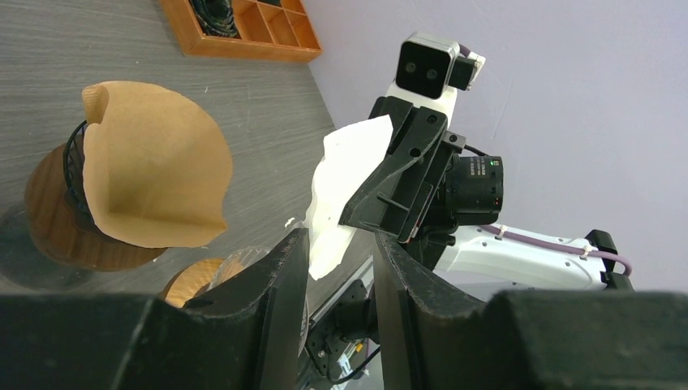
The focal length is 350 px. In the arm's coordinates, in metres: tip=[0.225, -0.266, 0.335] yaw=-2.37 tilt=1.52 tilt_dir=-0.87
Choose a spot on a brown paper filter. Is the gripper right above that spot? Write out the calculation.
Brown paper filter: at (156, 150)
Spot straight below the gripper: (63, 345)
Error right in the picture ≈ -0.040 m (measured parallel to the ground, though from here the point appears right of the landing spot)
Error up in the picture ≈ 0.101 m
Picture right, in the arm's axes = (cos(yaw), sin(yaw)) = (cos(-2.37), sin(-2.37)) = (-0.717, -0.697)
Picture up, in the arm's axes = (-sin(yaw), cos(yaw)) = (0.697, -0.717)
Move = error right × picture right + error up × picture up = -0.040 × (-0.717, -0.697) + 0.101 × (0.697, -0.717) = (0.099, -0.045) m
Goal = tip + move = (0.225, -0.266) + (0.099, -0.045) = (0.324, -0.311) m
Distance to move = √(0.099² + (-0.045)²) = 0.109 m
Lined up (within 0.02 m)? 0.109 ≥ 0.02, so no
